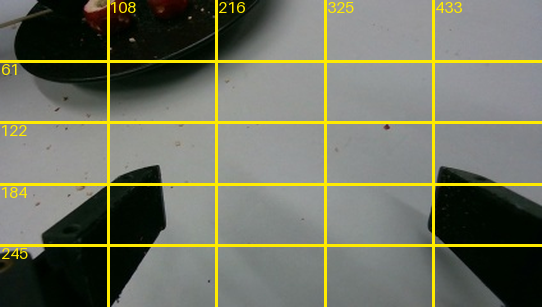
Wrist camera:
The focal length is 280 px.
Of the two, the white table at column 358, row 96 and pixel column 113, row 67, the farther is pixel column 113, row 67.
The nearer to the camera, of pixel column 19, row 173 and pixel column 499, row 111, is pixel column 499, row 111.
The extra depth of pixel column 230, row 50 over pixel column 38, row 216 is 0.05 metres.
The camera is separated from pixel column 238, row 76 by 0.17 metres.
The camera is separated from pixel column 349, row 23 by 0.18 metres.
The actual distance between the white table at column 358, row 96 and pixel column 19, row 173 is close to 0.20 metres.
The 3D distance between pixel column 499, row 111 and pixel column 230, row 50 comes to 0.15 metres.
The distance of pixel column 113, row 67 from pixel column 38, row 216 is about 0.09 metres.
